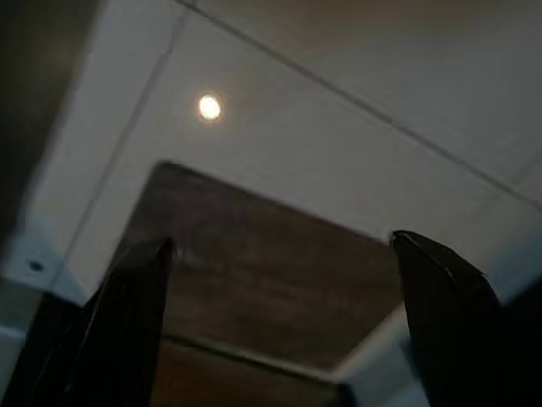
Of the spot at (186, 16) and the spot at (452, 267), is the latter farther from the camera? Reply YES or NO.
=> NO
Report the depth value at the spot at (260, 63). Reply in plain English.
=> I'd say 599 mm.
depth from camera for the spot at (195, 204)
Reply in plain English.
=> 725 mm from the camera.
Determine whether the spot at (533, 257) is located at a distance greater than 700 mm from the camera. Reply YES or NO.
=> YES
What is the direct line distance between the spot at (260, 63) and the spot at (195, 204)? Reply in plain English.
=> Approximately 246 mm.
Given 1000 mm, is the spot at (326, 56) nearer the camera than that? Reply YES or NO.
=> YES
